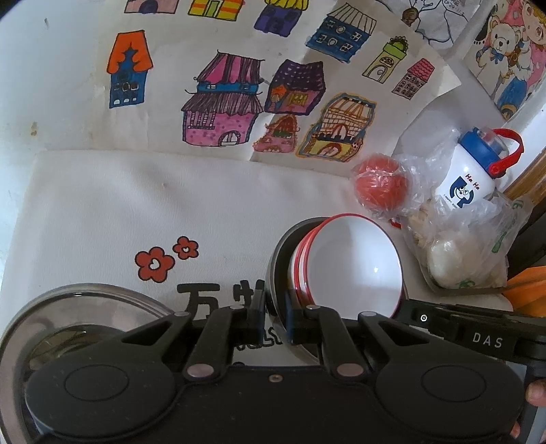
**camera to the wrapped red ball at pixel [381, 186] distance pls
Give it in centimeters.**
28.3 centimeters

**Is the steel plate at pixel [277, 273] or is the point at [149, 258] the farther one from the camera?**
the point at [149, 258]

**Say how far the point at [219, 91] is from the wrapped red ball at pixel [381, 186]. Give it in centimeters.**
20.8 centimeters

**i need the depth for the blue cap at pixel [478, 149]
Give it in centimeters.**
27.2 centimeters

